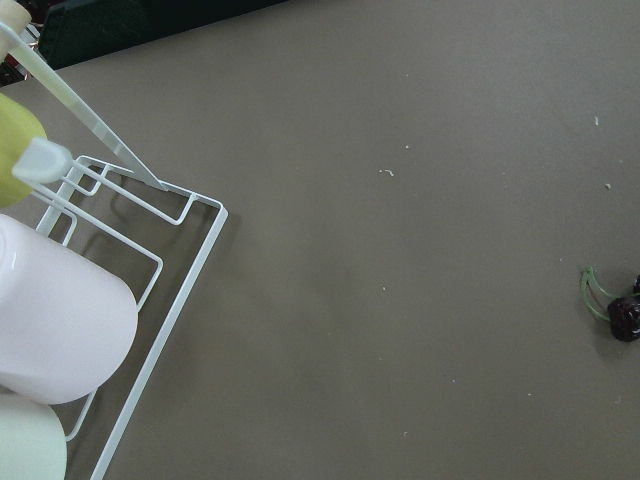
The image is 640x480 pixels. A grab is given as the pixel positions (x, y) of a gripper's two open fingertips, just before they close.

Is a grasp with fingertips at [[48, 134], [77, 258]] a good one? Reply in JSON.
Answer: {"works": true}

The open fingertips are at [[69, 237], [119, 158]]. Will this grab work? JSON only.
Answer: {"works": true}

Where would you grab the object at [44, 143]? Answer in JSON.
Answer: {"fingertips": [[23, 197], [92, 234]]}

